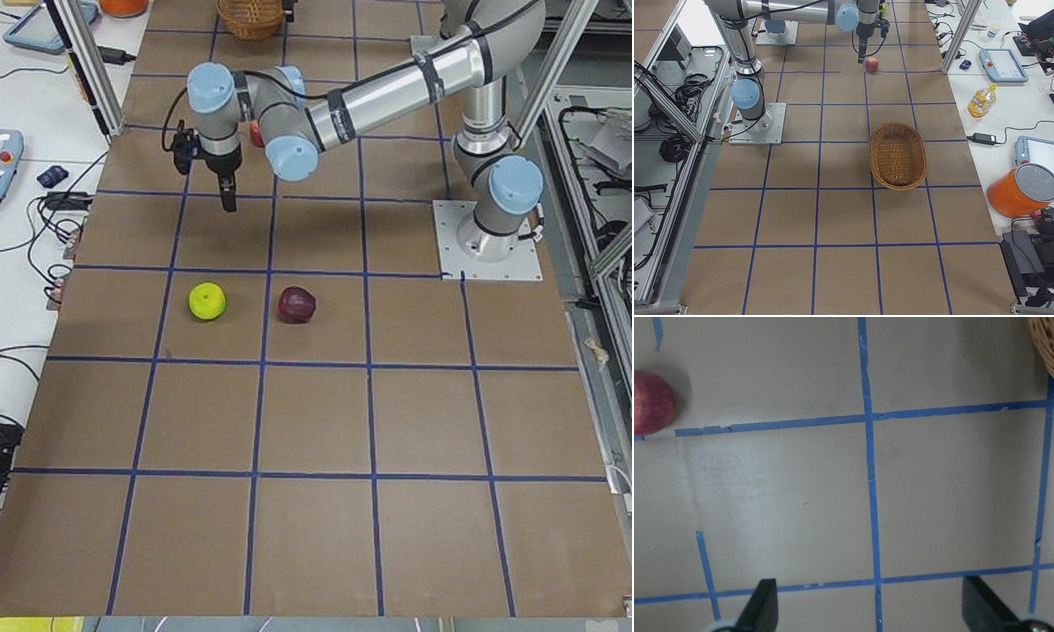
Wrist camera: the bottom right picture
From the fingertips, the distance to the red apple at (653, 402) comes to 31 cm.
